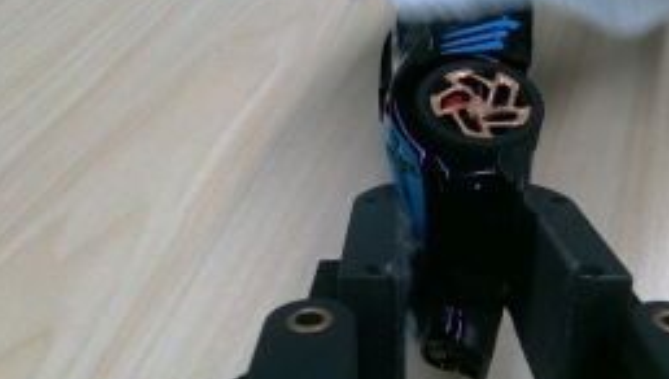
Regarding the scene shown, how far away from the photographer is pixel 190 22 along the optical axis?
0.769 feet

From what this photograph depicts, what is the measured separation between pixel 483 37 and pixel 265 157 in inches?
3.44

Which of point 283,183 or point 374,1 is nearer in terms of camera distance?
point 283,183

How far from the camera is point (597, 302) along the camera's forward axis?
0.203 feet

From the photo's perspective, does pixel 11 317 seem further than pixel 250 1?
No

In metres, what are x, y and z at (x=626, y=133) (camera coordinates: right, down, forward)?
(0.091, -0.018, 0.166)

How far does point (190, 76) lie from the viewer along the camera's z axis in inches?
8.38

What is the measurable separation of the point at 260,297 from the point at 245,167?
47 millimetres

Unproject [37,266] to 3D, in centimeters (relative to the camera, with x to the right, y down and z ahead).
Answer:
(-8.2, 2.2, 17.0)

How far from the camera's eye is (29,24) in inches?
9.79

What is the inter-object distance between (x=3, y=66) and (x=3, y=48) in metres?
0.012

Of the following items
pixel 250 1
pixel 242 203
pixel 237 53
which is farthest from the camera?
pixel 250 1

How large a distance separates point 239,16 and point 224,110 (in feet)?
0.176

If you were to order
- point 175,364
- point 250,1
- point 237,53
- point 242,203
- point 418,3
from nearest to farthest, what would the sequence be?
1. point 418,3
2. point 175,364
3. point 242,203
4. point 237,53
5. point 250,1

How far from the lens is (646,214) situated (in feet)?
0.482

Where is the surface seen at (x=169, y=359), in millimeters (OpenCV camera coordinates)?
(-40, 42, 145)

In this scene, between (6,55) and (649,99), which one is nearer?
(649,99)

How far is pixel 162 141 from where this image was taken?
19.4 centimetres

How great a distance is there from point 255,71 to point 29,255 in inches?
3.64

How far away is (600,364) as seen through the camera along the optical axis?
6.4cm

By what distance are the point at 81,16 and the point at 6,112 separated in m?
0.056

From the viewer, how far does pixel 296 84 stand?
20.2cm

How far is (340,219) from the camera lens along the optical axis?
0.163 m
